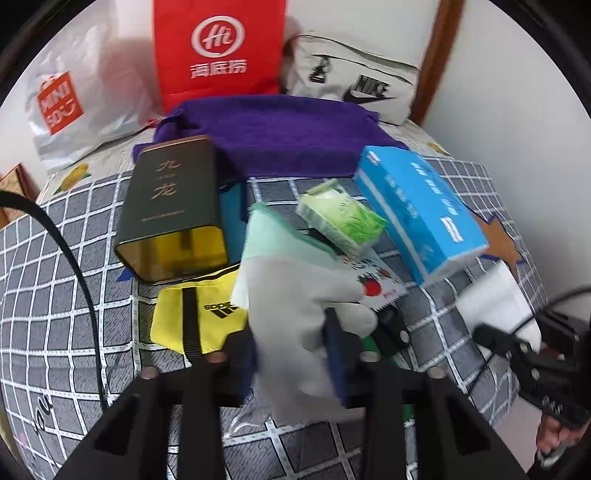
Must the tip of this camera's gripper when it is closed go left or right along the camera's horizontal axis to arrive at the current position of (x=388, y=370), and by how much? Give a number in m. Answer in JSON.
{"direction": "right", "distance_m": 0.035}

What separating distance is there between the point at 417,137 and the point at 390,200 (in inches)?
14.87

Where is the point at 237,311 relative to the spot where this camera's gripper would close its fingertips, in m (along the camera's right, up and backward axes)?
(-0.032, 0.002, -0.001)

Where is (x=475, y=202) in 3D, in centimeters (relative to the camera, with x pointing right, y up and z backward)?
(33.7, 9.9, -30.5)

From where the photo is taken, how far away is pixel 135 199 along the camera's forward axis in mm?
131

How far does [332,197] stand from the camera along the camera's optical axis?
0.657 feet

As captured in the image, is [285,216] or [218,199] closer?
[218,199]

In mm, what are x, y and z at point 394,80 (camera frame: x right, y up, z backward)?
(231, 395, -352)

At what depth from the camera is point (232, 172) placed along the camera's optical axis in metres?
0.228

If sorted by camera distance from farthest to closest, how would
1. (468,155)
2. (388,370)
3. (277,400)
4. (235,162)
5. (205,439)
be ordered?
(468,155) → (235,162) → (277,400) → (388,370) → (205,439)

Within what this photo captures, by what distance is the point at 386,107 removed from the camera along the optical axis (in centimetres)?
39.1

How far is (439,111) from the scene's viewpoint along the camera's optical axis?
1.651ft

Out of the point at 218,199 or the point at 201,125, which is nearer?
the point at 218,199

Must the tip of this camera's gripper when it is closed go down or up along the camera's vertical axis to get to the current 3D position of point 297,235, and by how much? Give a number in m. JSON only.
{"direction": "up", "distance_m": 0.048}

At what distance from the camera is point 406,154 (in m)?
0.219

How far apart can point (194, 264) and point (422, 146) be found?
0.497 m

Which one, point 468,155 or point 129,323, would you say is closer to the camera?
point 129,323

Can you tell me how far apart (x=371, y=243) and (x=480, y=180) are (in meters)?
0.394

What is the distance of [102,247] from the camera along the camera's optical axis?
0.549ft

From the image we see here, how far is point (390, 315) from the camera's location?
16.9 cm

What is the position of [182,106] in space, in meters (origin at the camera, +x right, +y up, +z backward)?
(-0.185, 0.256, -0.290)

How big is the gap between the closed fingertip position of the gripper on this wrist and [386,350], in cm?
8.2

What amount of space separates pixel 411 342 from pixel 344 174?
0.203 meters

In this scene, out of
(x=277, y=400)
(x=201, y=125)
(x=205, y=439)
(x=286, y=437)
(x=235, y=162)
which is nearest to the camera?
(x=205, y=439)

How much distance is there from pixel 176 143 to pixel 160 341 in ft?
0.553

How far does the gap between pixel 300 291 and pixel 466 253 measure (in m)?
0.154

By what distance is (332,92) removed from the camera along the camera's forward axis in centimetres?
34.9
